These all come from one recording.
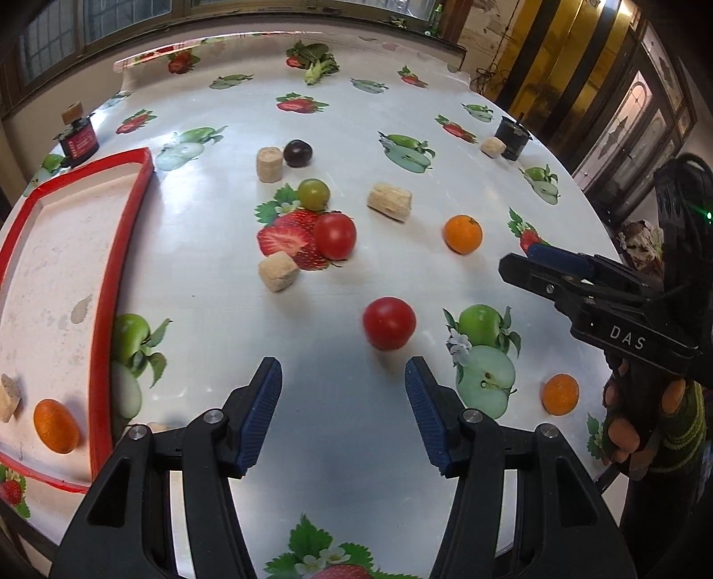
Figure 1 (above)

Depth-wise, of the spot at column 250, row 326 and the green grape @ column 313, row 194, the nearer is the spot at column 250, row 326.
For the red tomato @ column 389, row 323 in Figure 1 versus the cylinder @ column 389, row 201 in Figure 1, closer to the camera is the red tomato.
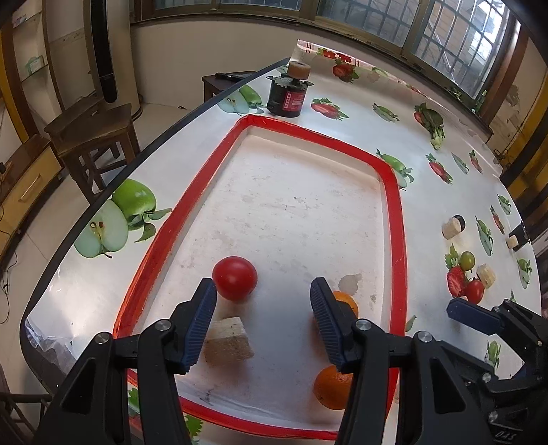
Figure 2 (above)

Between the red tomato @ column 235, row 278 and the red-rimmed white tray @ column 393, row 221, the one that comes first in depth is the red tomato.
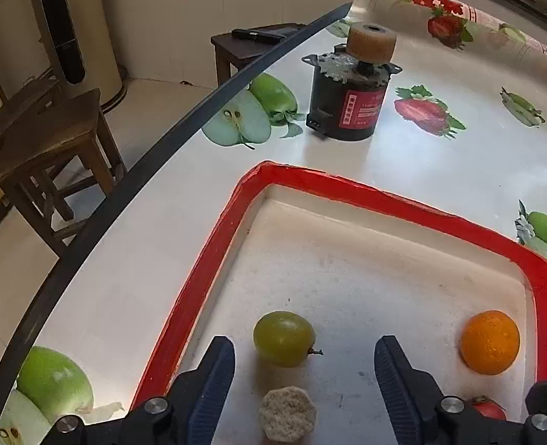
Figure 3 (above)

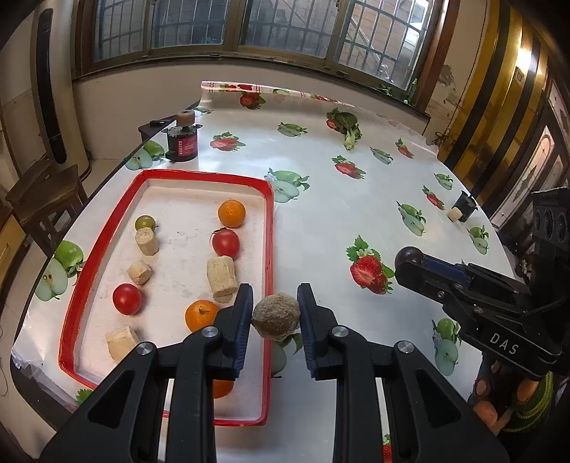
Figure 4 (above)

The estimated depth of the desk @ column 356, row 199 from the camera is 378 millimeters.
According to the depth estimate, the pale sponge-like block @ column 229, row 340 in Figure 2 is 118 millimeters from the camera.
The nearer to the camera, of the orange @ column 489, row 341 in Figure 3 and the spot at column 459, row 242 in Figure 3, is the orange @ column 489, row 341 in Figure 3.
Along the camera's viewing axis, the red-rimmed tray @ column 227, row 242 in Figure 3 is 167 millimeters out.
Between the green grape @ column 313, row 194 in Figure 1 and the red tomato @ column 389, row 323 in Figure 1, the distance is 120 millimeters.
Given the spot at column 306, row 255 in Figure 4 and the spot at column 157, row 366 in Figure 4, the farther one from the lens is the spot at column 306, row 255 in Figure 4.
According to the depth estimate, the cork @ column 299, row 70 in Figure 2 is 263 millimeters from the camera.
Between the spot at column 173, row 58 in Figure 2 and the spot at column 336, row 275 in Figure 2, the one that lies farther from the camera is the spot at column 173, row 58 in Figure 2.
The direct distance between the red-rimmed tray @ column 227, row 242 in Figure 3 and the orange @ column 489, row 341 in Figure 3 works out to 146 millimeters.
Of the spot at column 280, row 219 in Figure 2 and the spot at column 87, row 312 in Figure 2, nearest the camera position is the spot at column 87, row 312 in Figure 2.
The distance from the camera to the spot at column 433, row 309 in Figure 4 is 250 millimeters.
